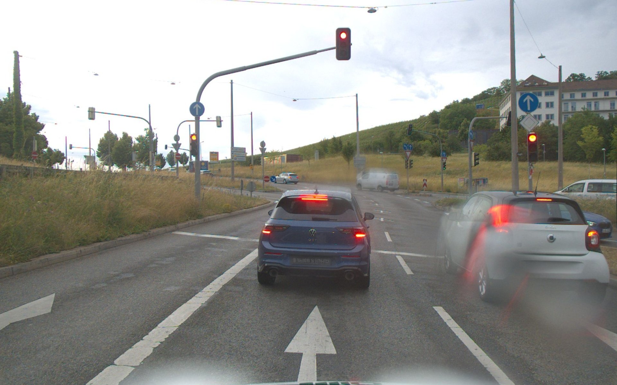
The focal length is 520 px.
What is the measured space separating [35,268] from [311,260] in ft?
16.2

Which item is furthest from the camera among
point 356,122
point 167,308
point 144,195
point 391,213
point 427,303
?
point 356,122

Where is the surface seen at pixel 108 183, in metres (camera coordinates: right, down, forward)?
(-5.65, -0.15, 14.33)

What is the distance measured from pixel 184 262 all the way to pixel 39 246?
2.61 metres

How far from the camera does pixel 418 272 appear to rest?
968cm

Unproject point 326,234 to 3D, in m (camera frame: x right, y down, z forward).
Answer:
(0.18, 0.62, 7.51)

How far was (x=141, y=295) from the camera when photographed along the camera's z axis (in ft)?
23.4

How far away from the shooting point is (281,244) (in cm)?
759

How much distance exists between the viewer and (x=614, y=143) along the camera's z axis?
73.1 meters

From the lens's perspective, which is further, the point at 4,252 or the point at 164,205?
the point at 164,205

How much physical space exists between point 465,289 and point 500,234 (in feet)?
4.51

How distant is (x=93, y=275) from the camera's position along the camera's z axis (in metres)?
8.48

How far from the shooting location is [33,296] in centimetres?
697

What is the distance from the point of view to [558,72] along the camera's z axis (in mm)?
44532

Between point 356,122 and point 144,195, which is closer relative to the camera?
point 144,195

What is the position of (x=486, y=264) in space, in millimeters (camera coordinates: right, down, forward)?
(2449, 1015, 7361)

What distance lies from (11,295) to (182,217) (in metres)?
10.6

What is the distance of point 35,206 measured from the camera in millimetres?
10759

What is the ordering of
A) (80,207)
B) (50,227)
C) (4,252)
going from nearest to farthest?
1. (4,252)
2. (50,227)
3. (80,207)

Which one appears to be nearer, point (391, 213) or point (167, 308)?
point (167, 308)

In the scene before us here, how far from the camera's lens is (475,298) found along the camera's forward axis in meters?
7.39

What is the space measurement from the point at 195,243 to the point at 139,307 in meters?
6.80

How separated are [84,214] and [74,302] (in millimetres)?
5995
